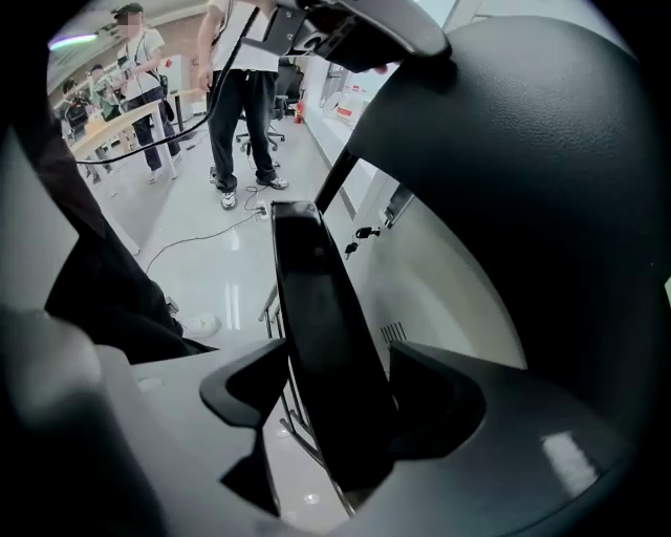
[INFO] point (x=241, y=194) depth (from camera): 1011 mm
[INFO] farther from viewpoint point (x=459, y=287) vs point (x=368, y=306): Point (x=368, y=306)
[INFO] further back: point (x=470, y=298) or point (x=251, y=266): Point (x=251, y=266)
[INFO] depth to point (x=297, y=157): 1474 mm
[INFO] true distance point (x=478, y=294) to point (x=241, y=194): 1343 mm
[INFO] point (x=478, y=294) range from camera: 113 mm
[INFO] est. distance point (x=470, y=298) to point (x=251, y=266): 897 mm
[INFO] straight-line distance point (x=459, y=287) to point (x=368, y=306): 178 mm
